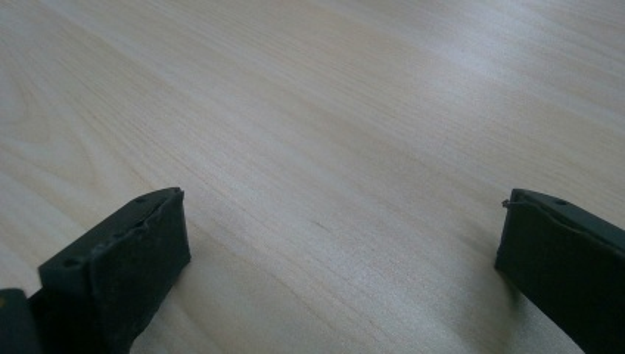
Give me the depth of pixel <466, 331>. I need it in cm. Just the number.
8.7
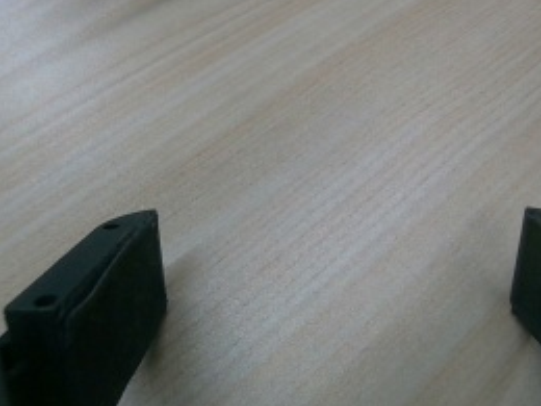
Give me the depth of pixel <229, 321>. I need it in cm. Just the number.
10.2
